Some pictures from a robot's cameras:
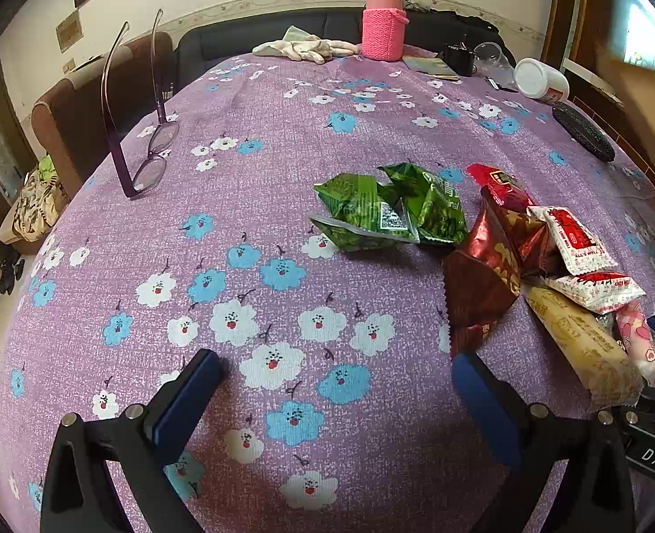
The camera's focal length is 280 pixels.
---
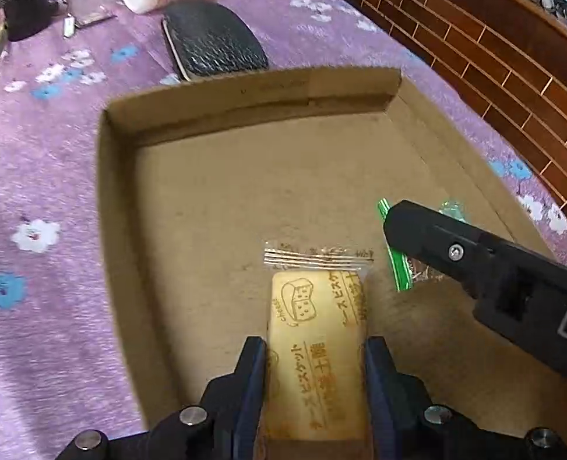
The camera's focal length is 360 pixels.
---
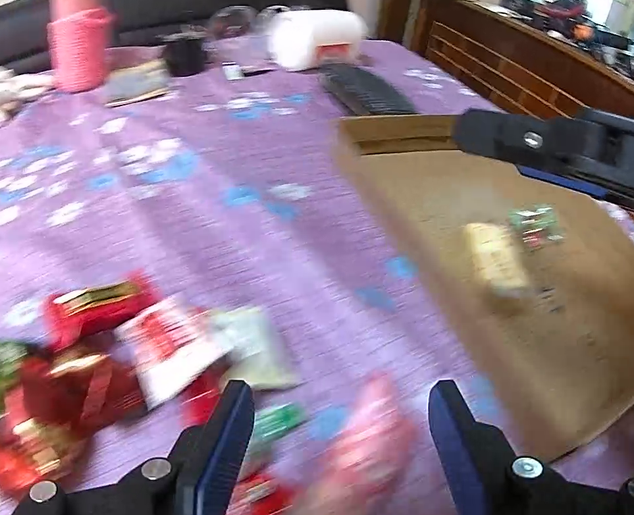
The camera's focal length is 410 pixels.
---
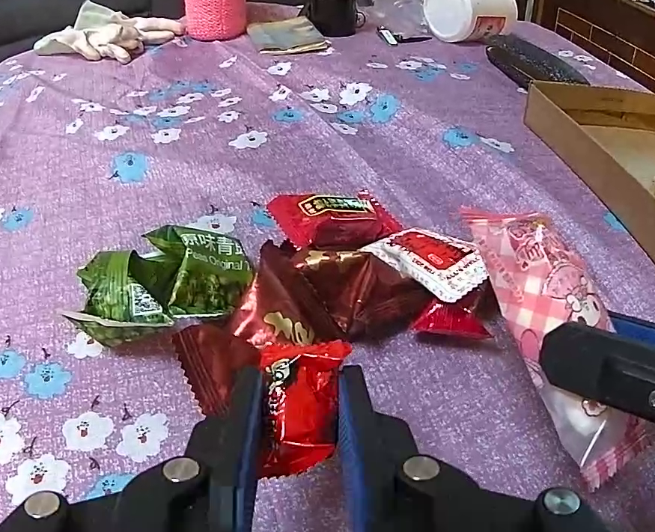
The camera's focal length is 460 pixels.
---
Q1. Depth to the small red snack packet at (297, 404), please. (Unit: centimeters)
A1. Around 11.2 centimetres.

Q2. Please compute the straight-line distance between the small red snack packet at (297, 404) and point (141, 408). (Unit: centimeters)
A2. Around 8.6 centimetres.

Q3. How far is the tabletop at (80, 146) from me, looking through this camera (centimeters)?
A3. Around 30.2 centimetres.

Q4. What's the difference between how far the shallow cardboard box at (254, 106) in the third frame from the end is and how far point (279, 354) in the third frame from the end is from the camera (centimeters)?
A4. Around 10.1 centimetres.

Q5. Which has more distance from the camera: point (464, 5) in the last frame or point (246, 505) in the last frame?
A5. Point (464, 5) in the last frame.

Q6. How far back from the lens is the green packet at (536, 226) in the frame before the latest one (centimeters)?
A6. Around 29.4 centimetres.

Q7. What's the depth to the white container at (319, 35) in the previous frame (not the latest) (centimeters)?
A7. Around 47.2 centimetres.

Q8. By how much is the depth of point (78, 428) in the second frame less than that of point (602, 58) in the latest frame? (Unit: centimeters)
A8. 92.5 centimetres.

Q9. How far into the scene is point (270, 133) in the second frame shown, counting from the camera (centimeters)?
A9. Around 22.5 centimetres.

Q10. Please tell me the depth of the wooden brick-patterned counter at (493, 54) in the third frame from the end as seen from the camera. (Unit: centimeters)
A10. Around 66.2 centimetres.

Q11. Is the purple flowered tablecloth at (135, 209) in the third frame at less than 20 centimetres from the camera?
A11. No.

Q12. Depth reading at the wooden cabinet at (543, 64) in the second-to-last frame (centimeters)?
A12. Around 86.1 centimetres.

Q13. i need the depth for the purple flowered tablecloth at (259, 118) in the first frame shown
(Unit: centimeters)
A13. Around 24.5 centimetres.

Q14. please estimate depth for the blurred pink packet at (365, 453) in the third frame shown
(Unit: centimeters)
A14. Around 15.9 centimetres.

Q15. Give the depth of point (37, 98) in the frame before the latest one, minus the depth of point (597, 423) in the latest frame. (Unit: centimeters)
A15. 32.3 centimetres.

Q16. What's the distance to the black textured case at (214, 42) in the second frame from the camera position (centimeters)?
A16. Around 22.8 centimetres.

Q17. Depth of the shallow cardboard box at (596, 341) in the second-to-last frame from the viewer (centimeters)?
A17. Around 23.5 centimetres.

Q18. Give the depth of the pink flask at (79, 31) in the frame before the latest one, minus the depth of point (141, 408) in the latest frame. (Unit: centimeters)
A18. 23.4 centimetres.

